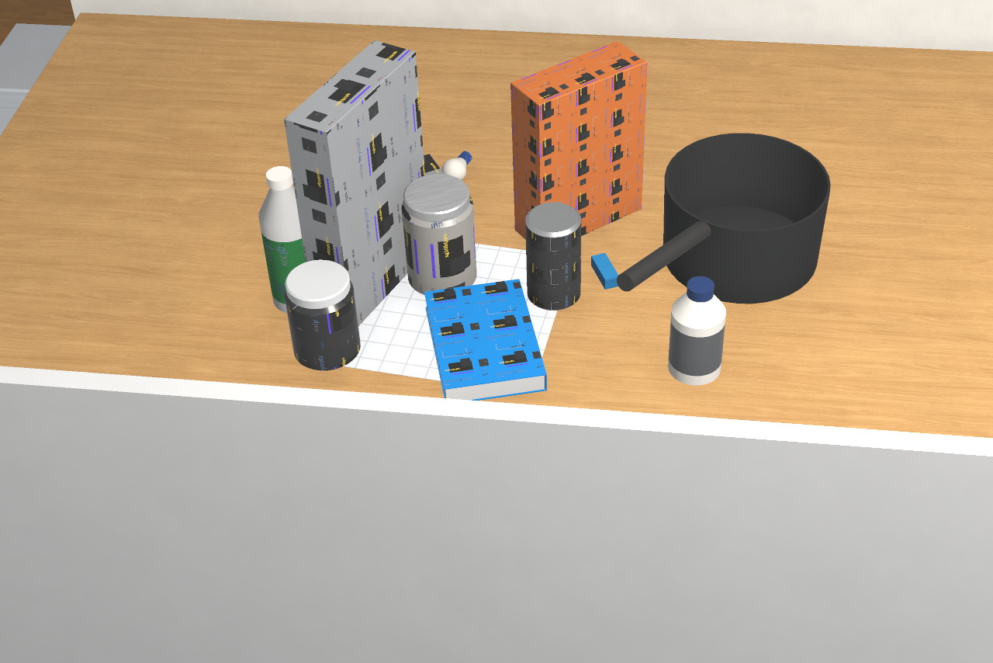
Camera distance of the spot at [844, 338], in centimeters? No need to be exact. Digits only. 180
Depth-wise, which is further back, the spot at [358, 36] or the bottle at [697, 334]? spot at [358, 36]
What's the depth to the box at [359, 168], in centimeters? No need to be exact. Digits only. 172
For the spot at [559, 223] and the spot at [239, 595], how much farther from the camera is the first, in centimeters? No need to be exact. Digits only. 33
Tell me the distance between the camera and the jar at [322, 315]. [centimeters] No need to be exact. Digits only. 172
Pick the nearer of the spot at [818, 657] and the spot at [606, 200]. spot at [818, 657]
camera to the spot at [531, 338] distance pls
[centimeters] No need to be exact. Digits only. 178
